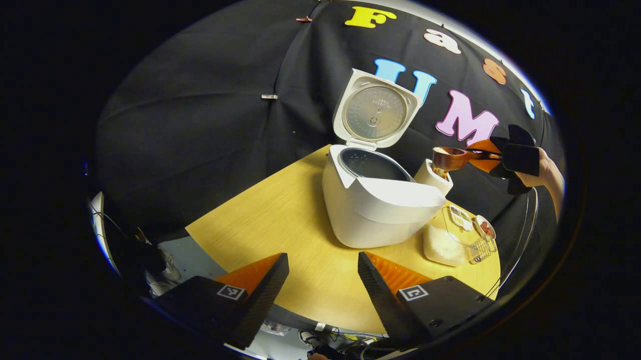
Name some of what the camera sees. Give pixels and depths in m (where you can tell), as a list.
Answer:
- rice cooker [381, 200]: 0.222 m
- chopstick holder [433, 177]: 0.460 m
- table [280, 220]: 0.363 m
- wooden spoon [449, 157]

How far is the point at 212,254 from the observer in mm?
233

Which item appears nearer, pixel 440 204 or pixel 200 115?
pixel 440 204

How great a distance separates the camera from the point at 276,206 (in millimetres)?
399

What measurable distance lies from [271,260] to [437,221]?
0.62m

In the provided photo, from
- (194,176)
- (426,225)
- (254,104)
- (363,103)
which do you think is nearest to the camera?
(363,103)

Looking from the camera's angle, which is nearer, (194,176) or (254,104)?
(194,176)

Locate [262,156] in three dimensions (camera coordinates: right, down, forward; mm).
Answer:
(-371, -199, 941)

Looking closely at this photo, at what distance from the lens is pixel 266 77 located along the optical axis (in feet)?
2.08

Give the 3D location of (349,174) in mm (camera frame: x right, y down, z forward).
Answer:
(59, -23, 333)

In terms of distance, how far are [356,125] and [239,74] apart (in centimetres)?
63.0

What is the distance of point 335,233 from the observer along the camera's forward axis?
0.33m

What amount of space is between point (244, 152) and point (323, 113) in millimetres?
509

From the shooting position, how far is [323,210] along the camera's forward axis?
427 millimetres

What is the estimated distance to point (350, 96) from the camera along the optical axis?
35.1 cm

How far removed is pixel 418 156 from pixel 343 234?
26.37 inches

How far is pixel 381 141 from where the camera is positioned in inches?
18.55

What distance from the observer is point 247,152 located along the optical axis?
2.783ft
